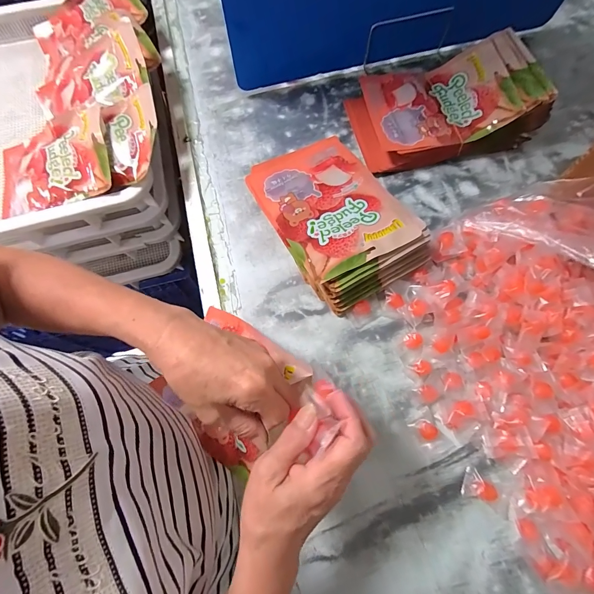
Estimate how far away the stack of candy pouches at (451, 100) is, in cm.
52.2
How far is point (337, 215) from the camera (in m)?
0.44
